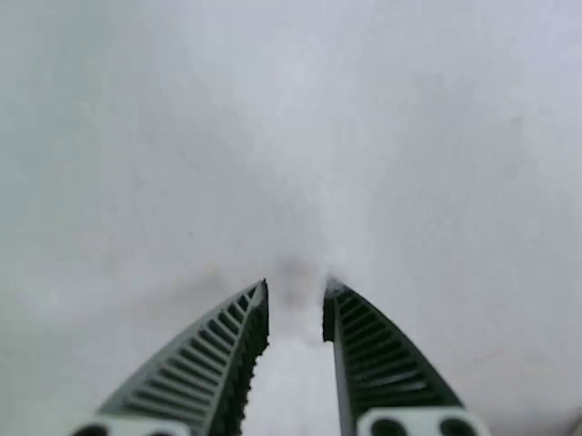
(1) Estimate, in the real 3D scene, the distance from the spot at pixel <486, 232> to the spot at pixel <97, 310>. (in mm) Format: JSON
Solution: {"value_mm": 134}
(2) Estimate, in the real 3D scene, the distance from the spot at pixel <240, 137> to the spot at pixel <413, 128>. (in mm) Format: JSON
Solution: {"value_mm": 56}
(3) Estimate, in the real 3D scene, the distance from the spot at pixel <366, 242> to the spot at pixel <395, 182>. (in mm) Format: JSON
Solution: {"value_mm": 22}
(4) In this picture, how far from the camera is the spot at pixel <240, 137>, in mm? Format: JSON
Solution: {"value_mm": 135}
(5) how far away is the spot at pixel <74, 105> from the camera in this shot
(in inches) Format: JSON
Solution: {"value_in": 5.3}
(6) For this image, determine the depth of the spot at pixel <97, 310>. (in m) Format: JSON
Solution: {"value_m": 0.142}
